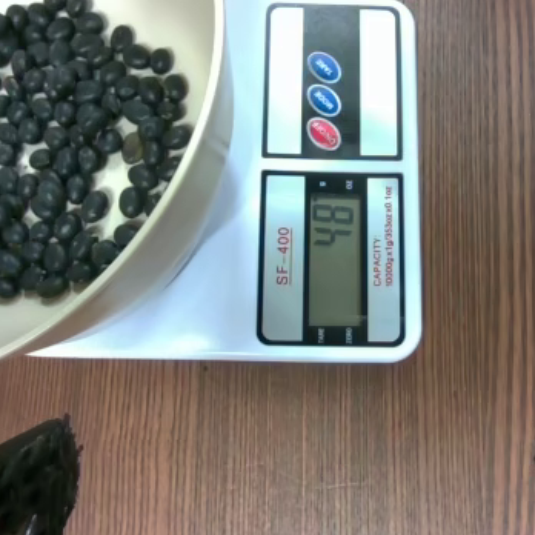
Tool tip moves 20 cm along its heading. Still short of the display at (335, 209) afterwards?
No

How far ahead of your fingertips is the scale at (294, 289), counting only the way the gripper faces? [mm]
98

